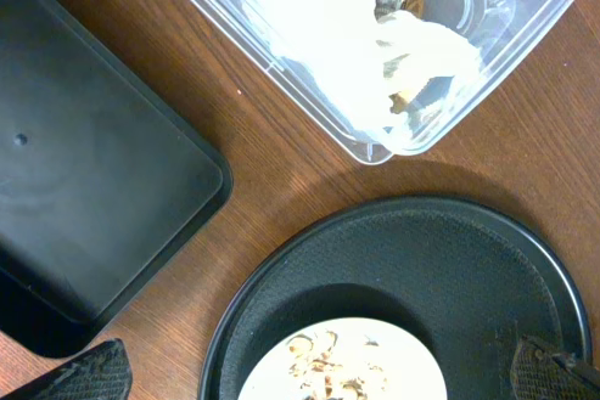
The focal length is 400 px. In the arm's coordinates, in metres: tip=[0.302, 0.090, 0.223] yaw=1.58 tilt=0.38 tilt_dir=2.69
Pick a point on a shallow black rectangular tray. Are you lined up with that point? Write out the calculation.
Shallow black rectangular tray: at (84, 181)
Going straight down, the gripper lands at: (273, 227)
Error right in the image: about -0.140 m
Error up in the image: about 0.037 m
Image right, in the arm's axes = (cos(yaw), sin(yaw)) = (cos(1.58), sin(1.58)) = (-0.009, 1.000)
Image up, in the arm's axes = (-sin(yaw), cos(yaw)) = (-1.000, -0.009)
Move = error right * image right + error up * image up = -0.140 * (-0.009, 1.000) + 0.037 * (-1.000, -0.009) = (-0.036, -0.140) m
New position = tip + move = (0.302, 0.090) + (-0.036, -0.140) = (0.266, -0.050) m
Length of the move = sqrt((-0.036)^2 + (-0.140)^2) = 0.145 m
Lined up (within 0.02 m)? 0.145 >= 0.02, so no
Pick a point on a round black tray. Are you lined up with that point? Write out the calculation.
Round black tray: at (425, 263)
Going straight down, the gripper lands at: (273, 227)
Error right in the image: about 0.132 m
Error up in the image: about -0.032 m
Image right, in the arm's axes = (cos(yaw), sin(yaw)) = (cos(1.58), sin(1.58)) = (-0.009, 1.000)
Image up, in the arm's axes = (-sin(yaw), cos(yaw)) = (-1.000, -0.009)
Move = error right * image right + error up * image up = 0.132 * (-0.009, 1.000) + (-0.032) * (-1.000, -0.009) = (0.031, 0.132) m
New position = tip + move = (0.302, 0.090) + (0.031, 0.132) = (0.333, 0.222) m
Length of the move = sqrt(0.031^2 + 0.132^2) = 0.136 m
Lined up (within 0.02 m)? 0.136 >= 0.02, so no
